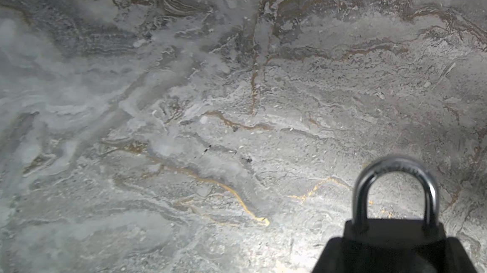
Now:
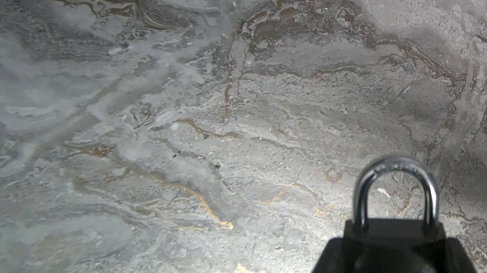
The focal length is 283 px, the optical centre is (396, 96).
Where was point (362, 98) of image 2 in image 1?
[400, 79]
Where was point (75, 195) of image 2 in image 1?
[116, 191]
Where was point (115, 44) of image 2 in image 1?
[138, 36]
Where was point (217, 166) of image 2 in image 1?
[249, 160]
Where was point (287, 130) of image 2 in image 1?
[319, 120]
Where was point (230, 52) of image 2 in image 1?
[253, 37]
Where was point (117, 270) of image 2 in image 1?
[161, 265]
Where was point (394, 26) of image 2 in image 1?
out of view
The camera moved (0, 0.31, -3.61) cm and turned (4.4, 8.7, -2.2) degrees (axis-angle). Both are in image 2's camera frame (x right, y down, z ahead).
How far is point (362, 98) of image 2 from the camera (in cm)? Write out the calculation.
Same point in image 1: (400, 79)
Lens distortion: small
Without the rotation = (400, 79) rotated by (-4.4, -8.7, 2.2) degrees = (357, 100)
Parallax in x = 357 - 362 = -5 px, too small to triangulate
Estimated depth ≈ 26.6 cm
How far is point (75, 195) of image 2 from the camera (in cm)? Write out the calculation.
Same point in image 1: (116, 191)
Lens distortion: small, but non-square pixels can throw off triangulation
Estimated depth ≈ 18.8 cm
